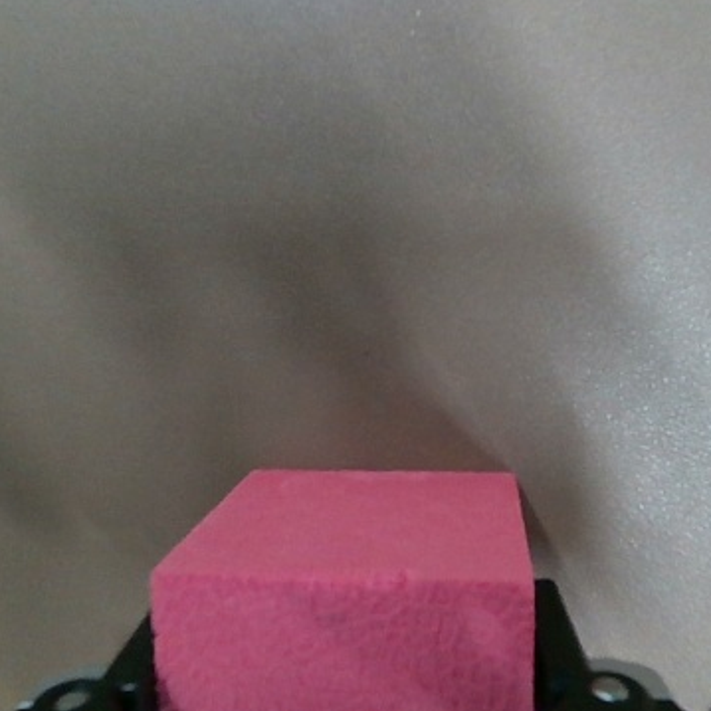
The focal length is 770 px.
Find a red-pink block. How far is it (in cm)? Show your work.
Location: (343, 614)
Opposite edges: (155, 637), (531, 637)
Size in pixels = 531 − 155 = 376 px
Real size ≈ 5.7 cm
Depth = focal length × real size ÷ size in pixels = 770 × 5.7 ÷ 376 = 11.7 cm
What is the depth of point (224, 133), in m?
0.168
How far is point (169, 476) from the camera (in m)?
0.176
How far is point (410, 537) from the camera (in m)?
0.131
